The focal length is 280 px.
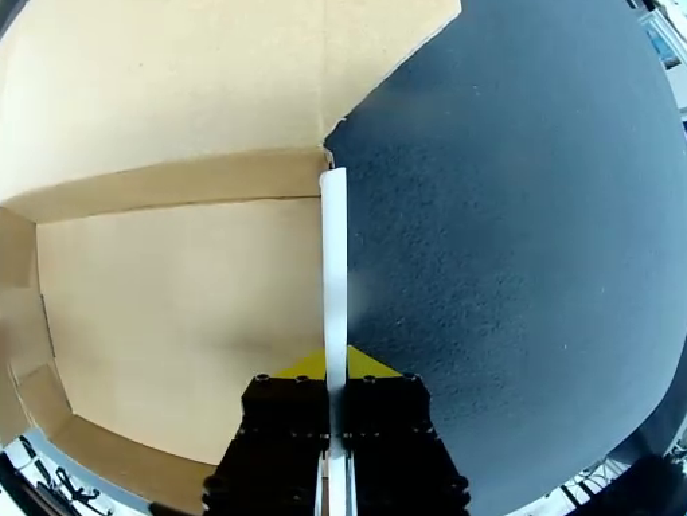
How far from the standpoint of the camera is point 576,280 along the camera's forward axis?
0.369 feet

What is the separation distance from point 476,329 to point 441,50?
0.426 ft

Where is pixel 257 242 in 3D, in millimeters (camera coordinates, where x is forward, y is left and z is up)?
(102, 32, 6)

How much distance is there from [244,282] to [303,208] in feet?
0.117

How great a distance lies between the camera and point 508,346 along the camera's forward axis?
11.3cm

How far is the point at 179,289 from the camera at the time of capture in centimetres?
10.2

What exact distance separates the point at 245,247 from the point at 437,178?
8.0cm

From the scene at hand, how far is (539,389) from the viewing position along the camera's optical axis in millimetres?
117

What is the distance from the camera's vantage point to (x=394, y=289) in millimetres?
109

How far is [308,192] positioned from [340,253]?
4.0 cm

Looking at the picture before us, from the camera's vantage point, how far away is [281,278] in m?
0.104

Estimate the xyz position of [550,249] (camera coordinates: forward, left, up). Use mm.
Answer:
(110, -100, 4)

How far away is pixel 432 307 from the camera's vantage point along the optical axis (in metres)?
0.110

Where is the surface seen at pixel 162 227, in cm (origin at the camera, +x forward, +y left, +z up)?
(10.0, 7.5, 1.2)

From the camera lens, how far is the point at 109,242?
0.099 metres

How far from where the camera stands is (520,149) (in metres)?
0.106

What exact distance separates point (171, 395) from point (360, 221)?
0.119 metres

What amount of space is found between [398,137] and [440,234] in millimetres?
42
